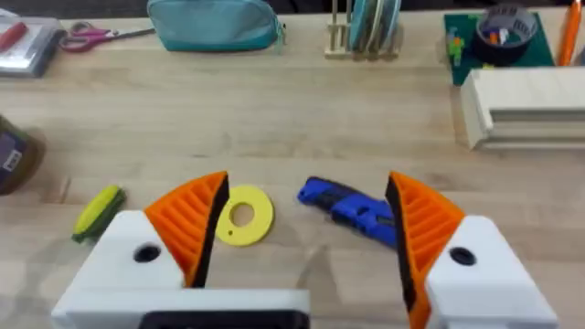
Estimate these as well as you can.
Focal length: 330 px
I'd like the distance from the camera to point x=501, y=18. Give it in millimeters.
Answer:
540
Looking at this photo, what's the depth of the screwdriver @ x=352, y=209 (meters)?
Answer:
0.445
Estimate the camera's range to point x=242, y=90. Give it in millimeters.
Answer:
599
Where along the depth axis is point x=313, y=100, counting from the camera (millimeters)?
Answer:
574
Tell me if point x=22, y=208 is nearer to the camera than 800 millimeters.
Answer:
Yes.
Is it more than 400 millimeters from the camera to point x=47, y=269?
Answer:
Yes.
